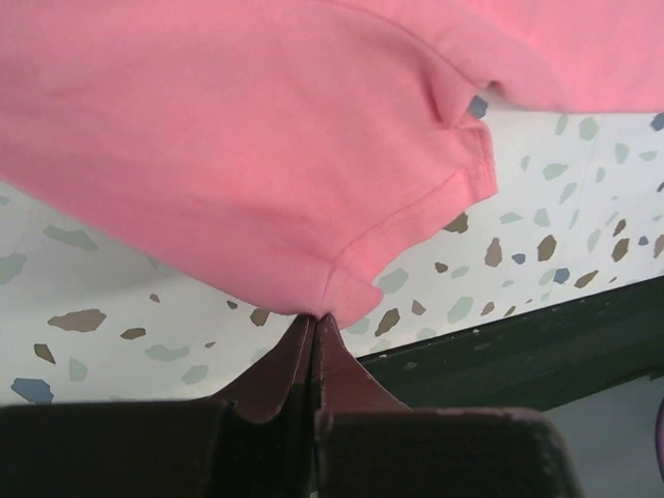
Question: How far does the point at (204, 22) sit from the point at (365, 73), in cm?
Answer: Approximately 6.2 cm.

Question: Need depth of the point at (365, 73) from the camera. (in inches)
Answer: Depth: 6.3 in.

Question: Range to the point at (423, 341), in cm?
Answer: Depth: 25.5 cm.

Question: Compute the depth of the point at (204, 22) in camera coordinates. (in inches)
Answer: It's roughly 5.3 in from the lens.

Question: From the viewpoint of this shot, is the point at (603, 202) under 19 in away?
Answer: yes

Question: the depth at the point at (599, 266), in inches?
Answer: I'd say 11.0 in.

